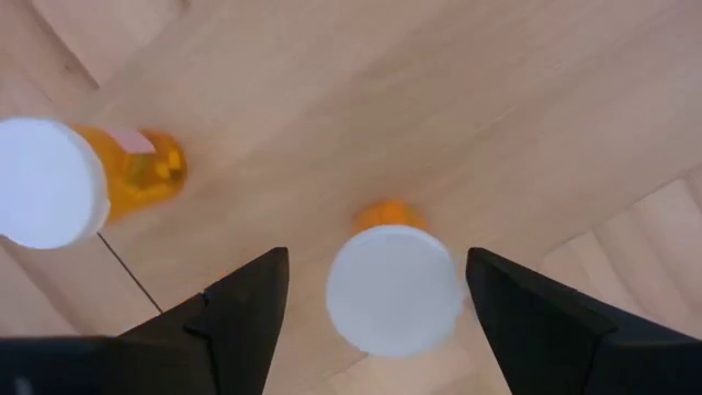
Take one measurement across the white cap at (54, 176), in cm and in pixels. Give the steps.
Physical span ≈ 4.3 cm
Opposite edges: (54, 122), (54, 247)
Span in the image = 247 - 122 = 125 px
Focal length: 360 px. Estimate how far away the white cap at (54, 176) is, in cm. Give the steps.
Depth = focal length · physical span / span in the image = 360 · 4.3 / 125 = 12.4 cm
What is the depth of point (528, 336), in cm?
7.7
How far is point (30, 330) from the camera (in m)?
0.270
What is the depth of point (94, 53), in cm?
22.2
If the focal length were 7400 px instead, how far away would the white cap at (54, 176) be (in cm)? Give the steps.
Depth = focal length · physical span / span in the image = 7400 · 4.3 / 125 = 254.6 cm
